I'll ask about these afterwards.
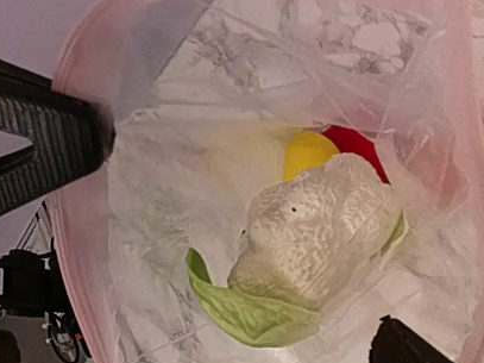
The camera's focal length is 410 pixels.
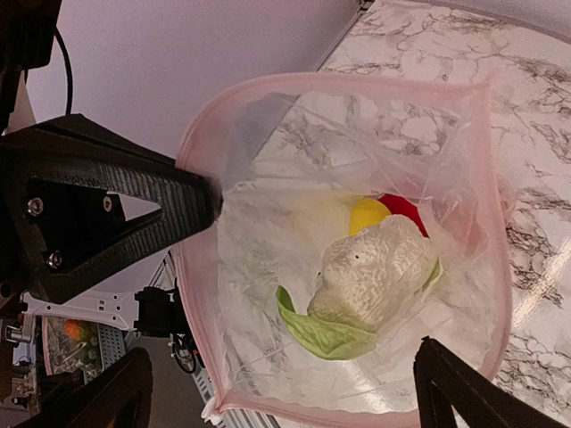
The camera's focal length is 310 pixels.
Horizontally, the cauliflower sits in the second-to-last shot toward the right.
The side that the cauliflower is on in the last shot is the right.
